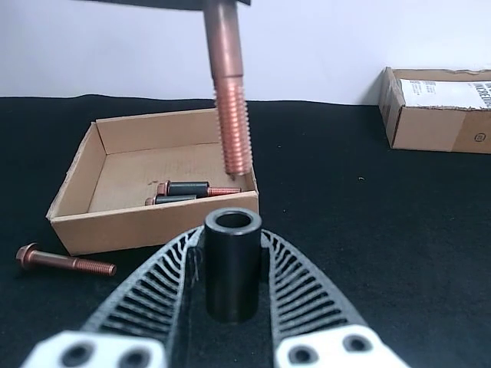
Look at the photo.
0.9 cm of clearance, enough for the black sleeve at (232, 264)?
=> nope
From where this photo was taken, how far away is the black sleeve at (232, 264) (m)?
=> 0.117
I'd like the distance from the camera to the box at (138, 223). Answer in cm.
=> 26.5
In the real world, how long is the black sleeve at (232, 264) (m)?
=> 0.041
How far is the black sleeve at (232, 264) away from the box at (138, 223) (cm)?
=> 16.6
